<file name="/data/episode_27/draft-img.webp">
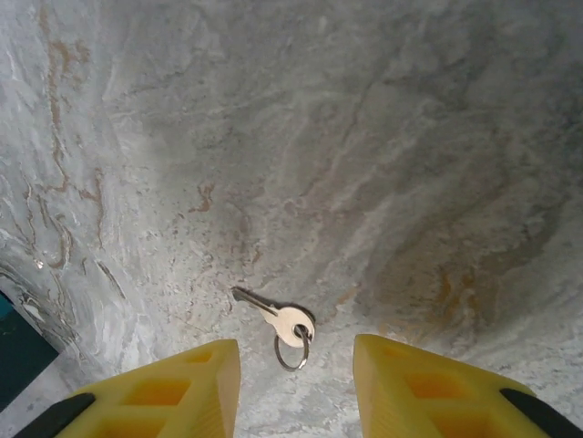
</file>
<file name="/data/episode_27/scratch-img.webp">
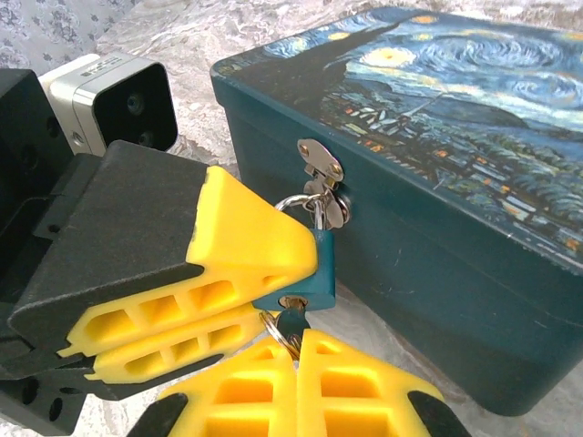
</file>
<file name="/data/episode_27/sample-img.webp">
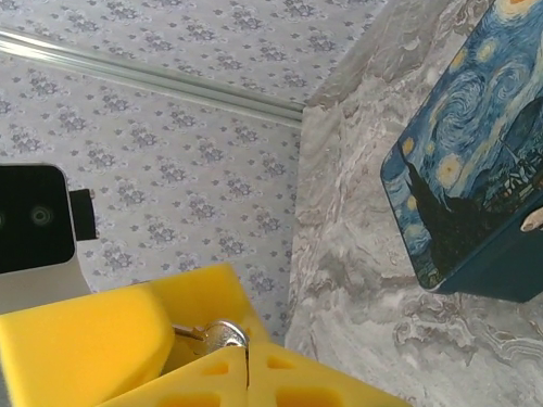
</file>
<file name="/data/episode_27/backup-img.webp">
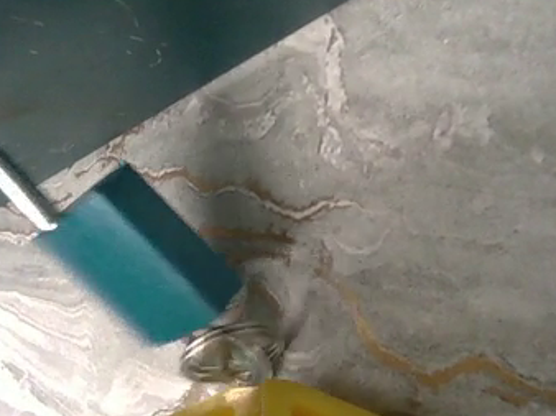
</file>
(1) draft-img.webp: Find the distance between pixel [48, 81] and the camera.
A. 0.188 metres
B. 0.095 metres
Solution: B
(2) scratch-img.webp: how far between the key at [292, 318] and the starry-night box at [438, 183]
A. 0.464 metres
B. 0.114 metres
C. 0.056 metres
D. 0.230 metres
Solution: C
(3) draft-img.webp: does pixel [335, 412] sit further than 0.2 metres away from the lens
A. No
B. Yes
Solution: A
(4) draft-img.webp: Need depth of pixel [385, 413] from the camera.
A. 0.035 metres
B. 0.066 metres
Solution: B
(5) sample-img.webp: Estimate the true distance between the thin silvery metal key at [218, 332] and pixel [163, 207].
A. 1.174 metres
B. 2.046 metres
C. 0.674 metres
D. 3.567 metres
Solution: C
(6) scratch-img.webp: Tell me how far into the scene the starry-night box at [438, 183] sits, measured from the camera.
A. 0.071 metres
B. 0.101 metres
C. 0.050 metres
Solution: B
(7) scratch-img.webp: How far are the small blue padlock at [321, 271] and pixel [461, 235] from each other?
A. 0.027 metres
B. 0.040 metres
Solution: B
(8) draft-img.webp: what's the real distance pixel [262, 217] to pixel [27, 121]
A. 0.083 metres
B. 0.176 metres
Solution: A
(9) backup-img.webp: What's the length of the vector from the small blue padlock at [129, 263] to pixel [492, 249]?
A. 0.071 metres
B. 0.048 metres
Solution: B
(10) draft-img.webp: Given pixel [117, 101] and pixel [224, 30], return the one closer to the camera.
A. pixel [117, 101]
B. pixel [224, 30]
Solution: B
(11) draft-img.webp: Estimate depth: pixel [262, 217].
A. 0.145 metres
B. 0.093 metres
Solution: B
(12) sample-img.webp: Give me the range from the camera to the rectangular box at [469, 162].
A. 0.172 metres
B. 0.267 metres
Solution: B
